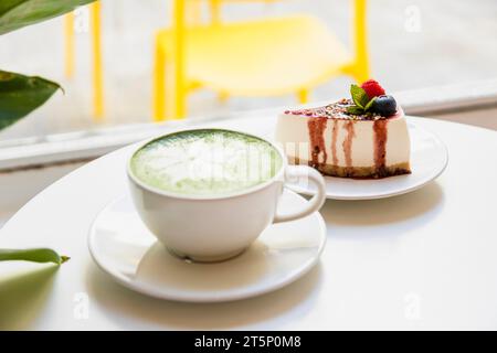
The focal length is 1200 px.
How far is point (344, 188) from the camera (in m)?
0.91
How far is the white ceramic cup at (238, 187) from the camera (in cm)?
78.7
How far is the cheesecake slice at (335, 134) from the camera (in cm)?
94.1
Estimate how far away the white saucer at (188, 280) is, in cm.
80.8
